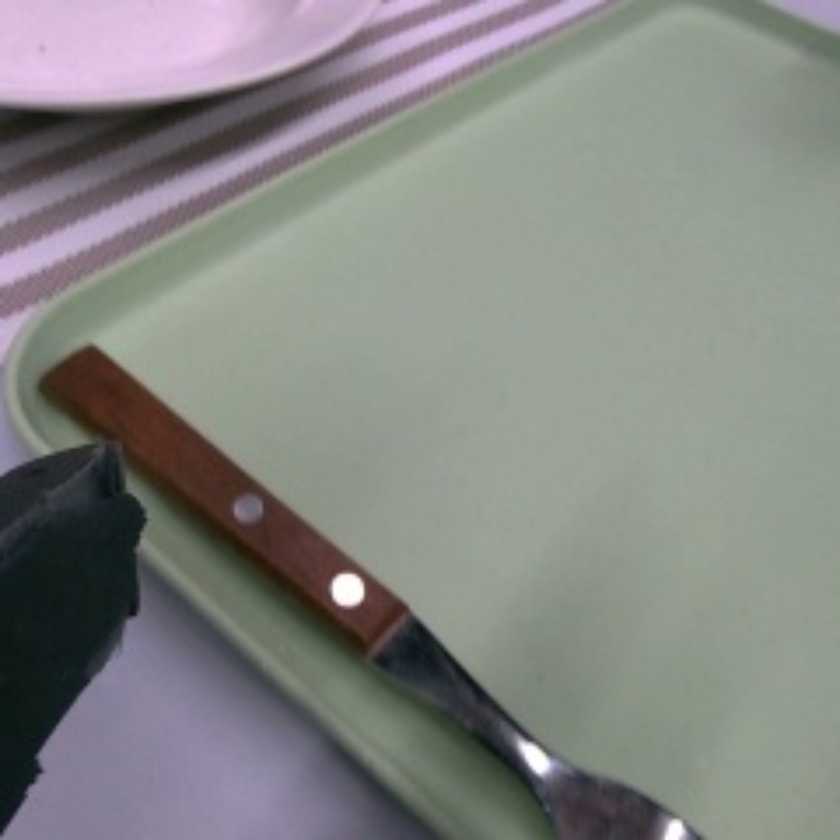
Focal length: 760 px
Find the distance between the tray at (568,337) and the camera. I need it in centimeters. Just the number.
21.8
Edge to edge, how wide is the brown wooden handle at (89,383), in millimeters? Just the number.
13
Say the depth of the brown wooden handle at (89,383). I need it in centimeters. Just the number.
17.5
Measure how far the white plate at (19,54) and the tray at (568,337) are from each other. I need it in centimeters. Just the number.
20.9
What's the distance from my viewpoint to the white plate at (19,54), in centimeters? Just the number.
25.6
